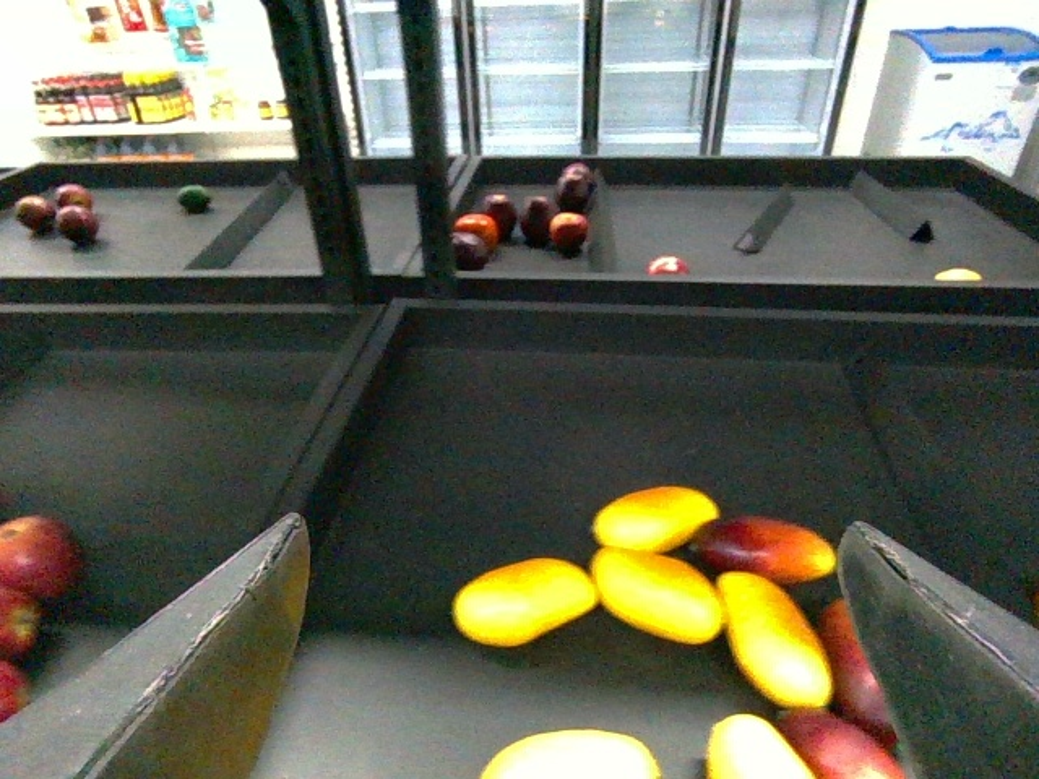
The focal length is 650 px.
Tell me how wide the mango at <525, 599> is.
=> approximately 6.5cm
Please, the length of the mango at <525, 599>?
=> approximately 12.1cm
